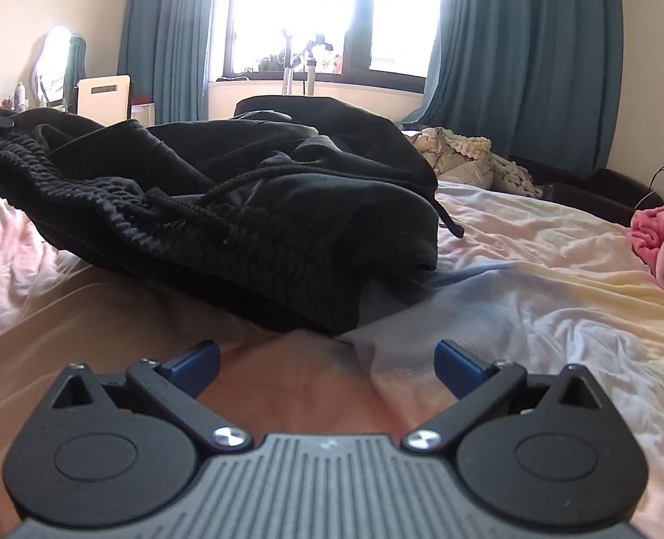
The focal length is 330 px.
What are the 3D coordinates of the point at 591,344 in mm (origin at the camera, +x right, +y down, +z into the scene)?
(265, 77, 254)

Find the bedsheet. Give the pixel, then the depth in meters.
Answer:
(533, 298), 0.322 meters

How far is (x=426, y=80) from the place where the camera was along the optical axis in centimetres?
139.6

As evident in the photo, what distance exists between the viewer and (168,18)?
1.372 metres

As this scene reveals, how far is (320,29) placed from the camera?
44.05 inches

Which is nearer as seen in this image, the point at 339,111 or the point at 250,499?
the point at 250,499

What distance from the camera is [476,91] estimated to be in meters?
1.376

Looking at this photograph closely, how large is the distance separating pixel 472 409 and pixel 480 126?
1749mm

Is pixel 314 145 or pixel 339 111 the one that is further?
pixel 339 111

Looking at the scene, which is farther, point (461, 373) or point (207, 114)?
point (207, 114)

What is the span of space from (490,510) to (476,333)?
226 mm

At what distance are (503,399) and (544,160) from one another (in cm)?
193.0

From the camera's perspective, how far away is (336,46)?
1.590 m

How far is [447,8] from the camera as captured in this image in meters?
1.178

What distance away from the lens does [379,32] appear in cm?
149.2

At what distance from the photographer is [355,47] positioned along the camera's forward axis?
1.554 meters

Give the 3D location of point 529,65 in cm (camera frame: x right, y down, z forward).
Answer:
(104.4, -106.4, 124.9)

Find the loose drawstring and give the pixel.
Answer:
(246, 181)

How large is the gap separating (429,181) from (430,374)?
0.846 ft

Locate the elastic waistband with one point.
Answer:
(268, 263)
